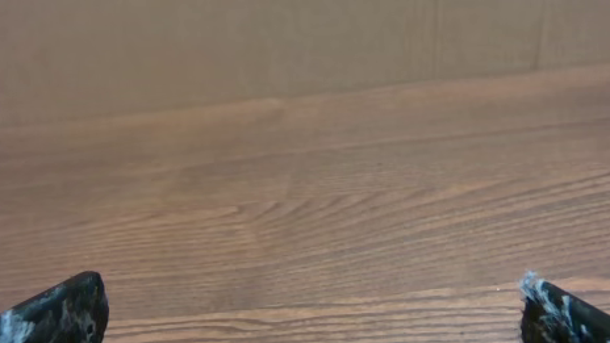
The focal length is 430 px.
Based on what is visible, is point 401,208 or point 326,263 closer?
point 326,263

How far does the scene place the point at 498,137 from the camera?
0.457 meters

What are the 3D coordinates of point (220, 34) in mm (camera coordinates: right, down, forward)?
(-116, -188, 580)

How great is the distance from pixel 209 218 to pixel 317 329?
0.527ft

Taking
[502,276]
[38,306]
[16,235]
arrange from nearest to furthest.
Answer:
[38,306] < [502,276] < [16,235]

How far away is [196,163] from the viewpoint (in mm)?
490

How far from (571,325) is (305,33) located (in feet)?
1.795

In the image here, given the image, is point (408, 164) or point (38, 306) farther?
point (408, 164)

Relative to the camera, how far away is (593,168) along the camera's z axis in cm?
39.0

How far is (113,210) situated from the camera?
1.422 feet

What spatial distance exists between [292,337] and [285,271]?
0.194ft

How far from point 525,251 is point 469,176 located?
103 mm

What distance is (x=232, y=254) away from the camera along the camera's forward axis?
1.181ft

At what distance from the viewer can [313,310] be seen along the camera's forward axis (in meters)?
0.302

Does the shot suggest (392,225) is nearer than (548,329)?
No

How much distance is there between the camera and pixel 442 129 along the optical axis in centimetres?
48.6

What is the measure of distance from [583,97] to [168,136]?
0.525 m

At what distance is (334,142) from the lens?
0.491 m

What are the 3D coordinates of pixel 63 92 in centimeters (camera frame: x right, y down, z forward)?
(-35.4, -11.6, 63.0)

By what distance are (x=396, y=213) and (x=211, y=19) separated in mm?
372

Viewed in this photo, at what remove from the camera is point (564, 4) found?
0.550 m

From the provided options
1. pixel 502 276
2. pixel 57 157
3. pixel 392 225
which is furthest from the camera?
pixel 57 157

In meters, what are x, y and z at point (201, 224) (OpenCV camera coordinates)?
(-0.094, 0.048, 0.399)
